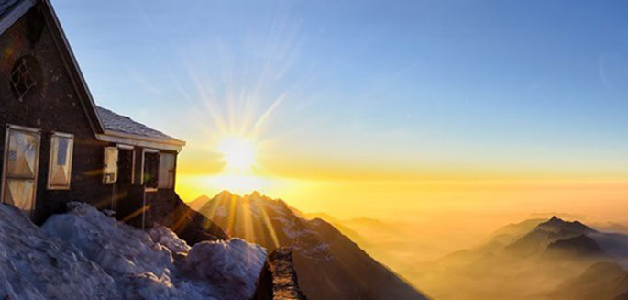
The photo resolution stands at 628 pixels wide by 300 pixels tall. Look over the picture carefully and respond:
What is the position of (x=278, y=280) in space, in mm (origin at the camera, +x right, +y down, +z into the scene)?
(-1102, 3601, 14807)

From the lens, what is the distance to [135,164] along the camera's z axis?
20296mm

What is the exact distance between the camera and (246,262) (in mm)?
16184

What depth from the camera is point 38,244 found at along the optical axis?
1090 centimetres

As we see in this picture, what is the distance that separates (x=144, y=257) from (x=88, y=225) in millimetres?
1843

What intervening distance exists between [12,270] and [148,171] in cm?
1276

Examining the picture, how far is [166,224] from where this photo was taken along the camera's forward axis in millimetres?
22726

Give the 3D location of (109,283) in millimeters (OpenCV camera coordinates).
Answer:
(-4704, 3015, 11645)

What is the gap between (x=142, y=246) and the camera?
15.5 meters

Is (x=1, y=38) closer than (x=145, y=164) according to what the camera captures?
Yes

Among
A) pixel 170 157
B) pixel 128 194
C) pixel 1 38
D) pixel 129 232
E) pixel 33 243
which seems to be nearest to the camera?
pixel 33 243

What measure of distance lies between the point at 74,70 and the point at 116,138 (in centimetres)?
349

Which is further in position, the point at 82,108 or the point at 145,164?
the point at 145,164

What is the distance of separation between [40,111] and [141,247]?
5.10m

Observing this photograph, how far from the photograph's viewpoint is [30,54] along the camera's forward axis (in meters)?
14.5

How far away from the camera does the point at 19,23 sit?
14.1 m

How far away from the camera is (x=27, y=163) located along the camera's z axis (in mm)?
14240

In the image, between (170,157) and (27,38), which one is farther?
(170,157)

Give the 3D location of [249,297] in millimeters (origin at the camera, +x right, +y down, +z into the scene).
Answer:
(-1933, 4180, 15086)

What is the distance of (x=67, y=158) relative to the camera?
16026mm

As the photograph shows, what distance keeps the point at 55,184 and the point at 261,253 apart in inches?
274

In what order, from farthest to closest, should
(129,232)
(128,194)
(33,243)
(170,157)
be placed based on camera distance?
(170,157)
(128,194)
(129,232)
(33,243)

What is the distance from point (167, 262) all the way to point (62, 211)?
3614 millimetres
